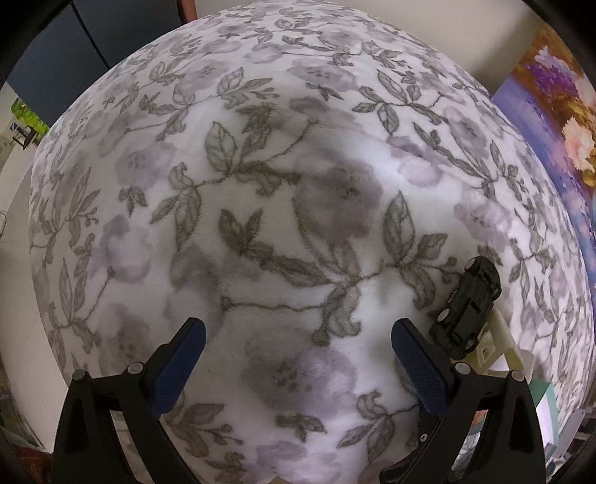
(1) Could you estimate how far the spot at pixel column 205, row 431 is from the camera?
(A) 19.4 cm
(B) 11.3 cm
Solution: (B) 11.3 cm
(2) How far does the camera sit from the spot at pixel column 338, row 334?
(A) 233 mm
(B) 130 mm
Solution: (B) 130 mm
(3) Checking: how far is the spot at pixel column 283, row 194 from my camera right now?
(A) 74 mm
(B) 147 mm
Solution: (B) 147 mm
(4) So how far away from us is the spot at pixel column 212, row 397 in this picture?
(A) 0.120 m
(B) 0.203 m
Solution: (A) 0.120 m
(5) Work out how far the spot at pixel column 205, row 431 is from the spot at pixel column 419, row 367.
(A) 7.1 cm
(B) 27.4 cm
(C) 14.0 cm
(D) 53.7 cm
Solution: (C) 14.0 cm
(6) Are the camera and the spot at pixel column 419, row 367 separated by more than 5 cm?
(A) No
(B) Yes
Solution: (B) Yes
